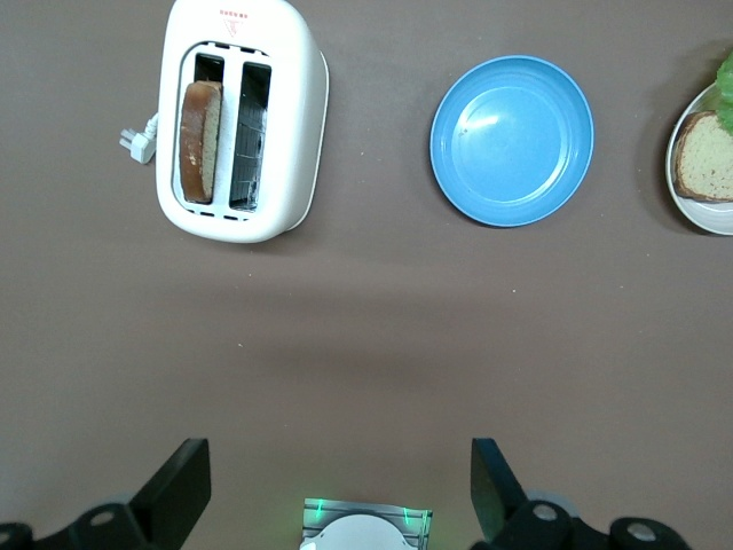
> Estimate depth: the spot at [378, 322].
61.0 centimeters
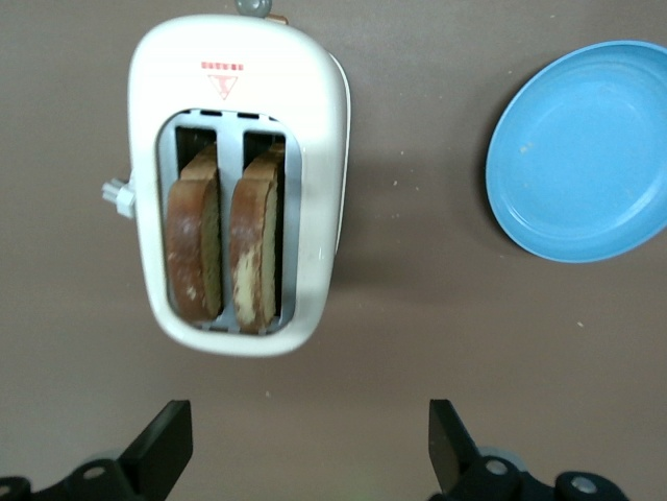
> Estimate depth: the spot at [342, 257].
43.9 centimeters
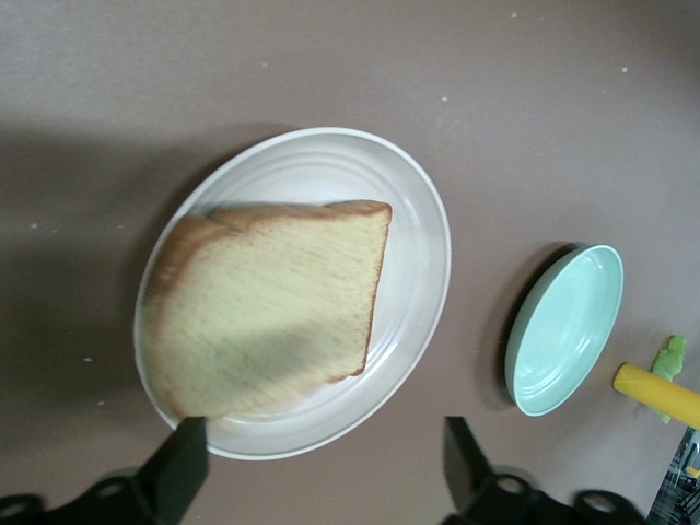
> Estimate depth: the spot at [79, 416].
20.8 centimeters
